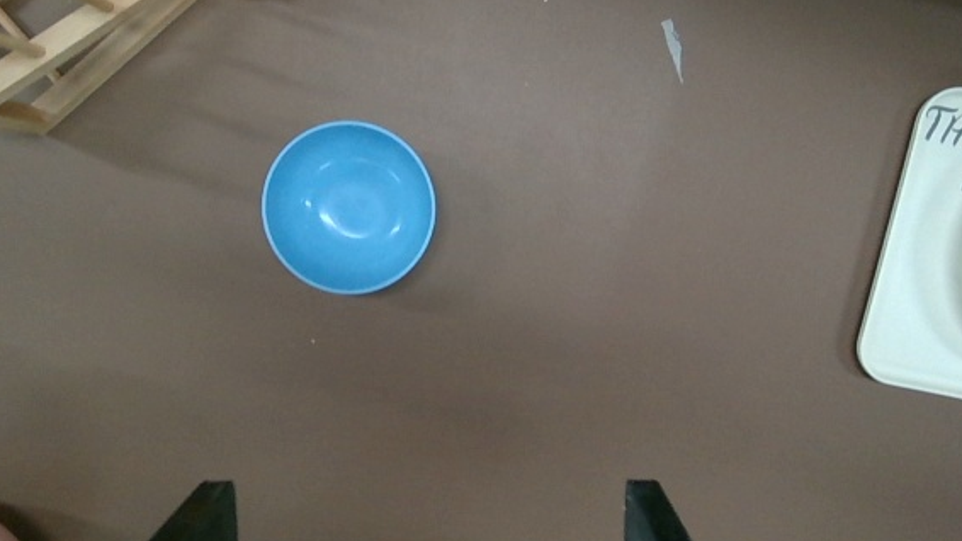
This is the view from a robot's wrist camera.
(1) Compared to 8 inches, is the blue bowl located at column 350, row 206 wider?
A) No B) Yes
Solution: A)
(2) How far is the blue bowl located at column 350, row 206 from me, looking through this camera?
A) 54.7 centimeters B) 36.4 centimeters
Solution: A)
